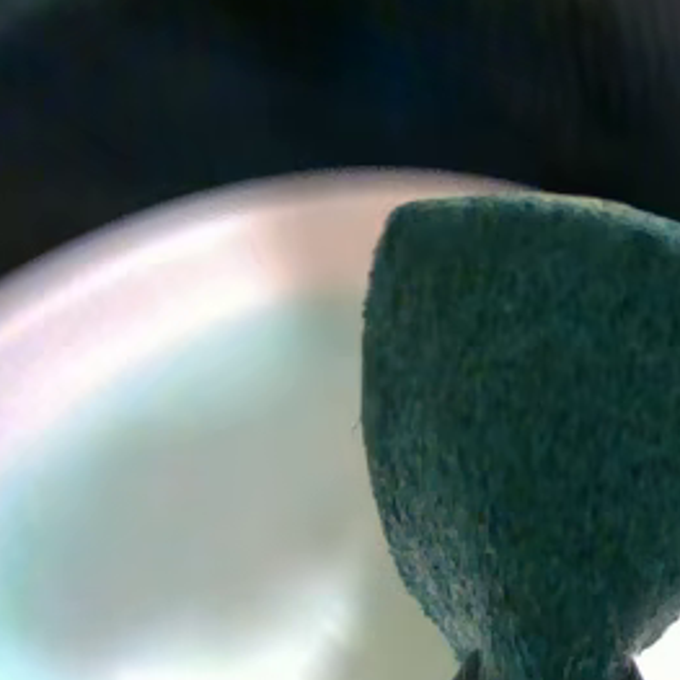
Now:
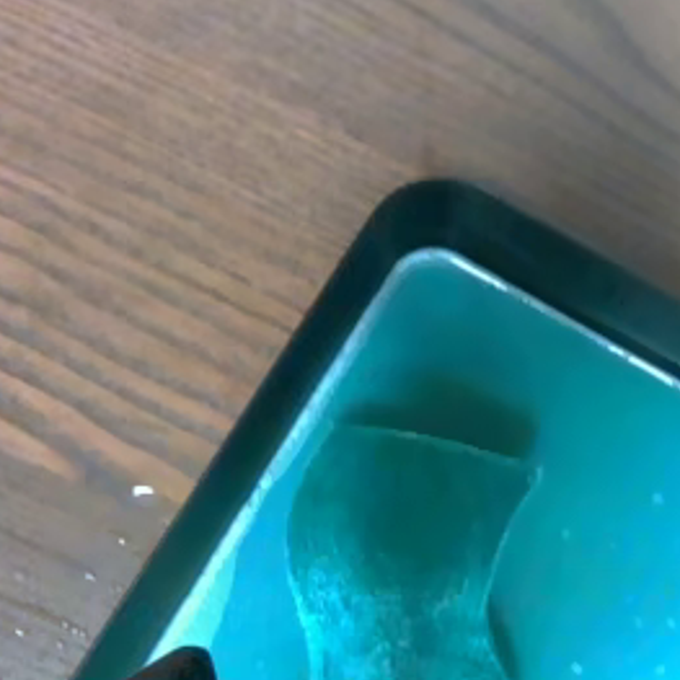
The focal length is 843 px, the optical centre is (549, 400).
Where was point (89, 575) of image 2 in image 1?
out of view
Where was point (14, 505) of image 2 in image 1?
out of view
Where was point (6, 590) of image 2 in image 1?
out of view
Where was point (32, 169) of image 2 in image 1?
out of view
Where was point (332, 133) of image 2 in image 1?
out of view
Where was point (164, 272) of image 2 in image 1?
out of view
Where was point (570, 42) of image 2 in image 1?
out of view
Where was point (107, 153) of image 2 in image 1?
out of view
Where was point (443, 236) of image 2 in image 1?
out of view
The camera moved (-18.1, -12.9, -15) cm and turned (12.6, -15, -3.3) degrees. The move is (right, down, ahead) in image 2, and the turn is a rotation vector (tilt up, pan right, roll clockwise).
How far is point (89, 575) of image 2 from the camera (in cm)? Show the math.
Match in image 1: out of view, so can't triangulate
Depth ≈ 24.4 cm
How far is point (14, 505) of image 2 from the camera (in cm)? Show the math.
Match in image 1: out of view, so can't triangulate
Depth ≈ 24.4 cm
